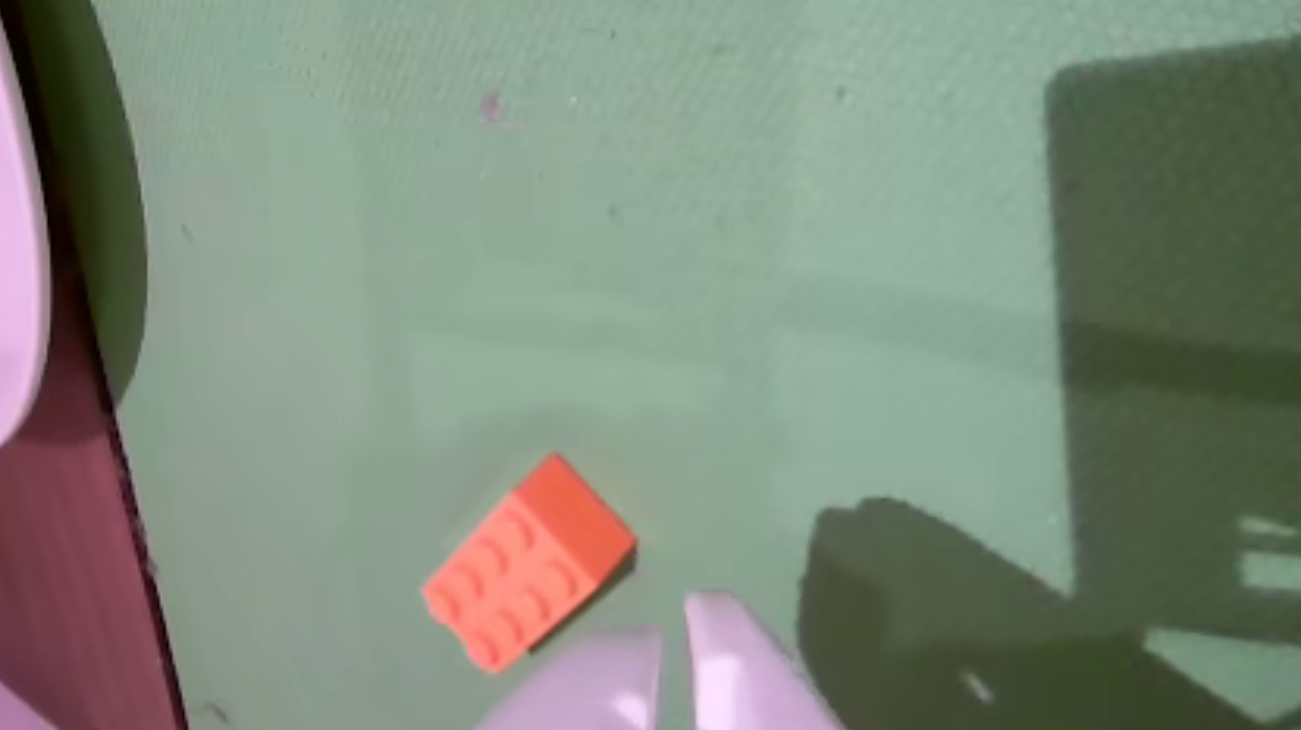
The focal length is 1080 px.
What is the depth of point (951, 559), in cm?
12.1
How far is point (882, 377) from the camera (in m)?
0.12
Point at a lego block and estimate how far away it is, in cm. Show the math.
Location: (528, 562)
Edge pixels: (481, 523), (571, 613)
Size in pixels = sqrt((571 - 481)^2 + (613 - 523)^2) = 127 px
Actual size ≈ 1.8 cm
Distance from the camera = focal length * actual size / size in pixels = 1080 * 1.8 / 127 = 15.3 cm
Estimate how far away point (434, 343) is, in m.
0.16
